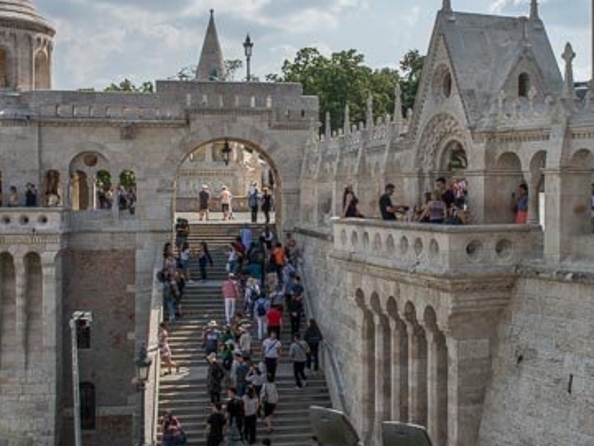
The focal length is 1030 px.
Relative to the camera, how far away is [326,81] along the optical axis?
6024 cm

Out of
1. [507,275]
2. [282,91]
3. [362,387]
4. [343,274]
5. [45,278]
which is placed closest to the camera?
[507,275]

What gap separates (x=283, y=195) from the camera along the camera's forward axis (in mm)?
37765

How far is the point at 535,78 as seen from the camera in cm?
1966

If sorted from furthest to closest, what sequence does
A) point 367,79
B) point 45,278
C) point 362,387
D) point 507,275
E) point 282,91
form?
point 367,79 → point 282,91 → point 45,278 → point 362,387 → point 507,275

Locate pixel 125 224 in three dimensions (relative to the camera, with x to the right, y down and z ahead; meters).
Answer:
(-5.56, 0.04, 34.41)

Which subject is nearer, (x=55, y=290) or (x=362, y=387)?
(x=362, y=387)

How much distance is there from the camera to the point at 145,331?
33.4 meters

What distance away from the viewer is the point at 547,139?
17732 mm

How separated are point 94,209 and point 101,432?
23.7ft

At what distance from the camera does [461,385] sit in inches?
703

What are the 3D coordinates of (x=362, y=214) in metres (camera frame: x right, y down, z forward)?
(1.70, -0.21, 26.40)

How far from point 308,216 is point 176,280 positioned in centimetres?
547

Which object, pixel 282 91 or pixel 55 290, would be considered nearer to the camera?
pixel 55 290

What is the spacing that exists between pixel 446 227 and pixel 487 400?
10.4 ft

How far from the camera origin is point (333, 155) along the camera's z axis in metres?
31.3

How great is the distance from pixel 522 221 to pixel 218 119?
1951 cm

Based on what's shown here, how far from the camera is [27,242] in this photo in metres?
31.3

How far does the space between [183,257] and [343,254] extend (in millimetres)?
13821

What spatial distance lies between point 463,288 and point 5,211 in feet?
58.0

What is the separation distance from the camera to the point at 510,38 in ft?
67.7

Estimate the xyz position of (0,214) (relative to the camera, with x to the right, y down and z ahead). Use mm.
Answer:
(-8593, -252, 31039)

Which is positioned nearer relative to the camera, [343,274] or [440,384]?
[440,384]
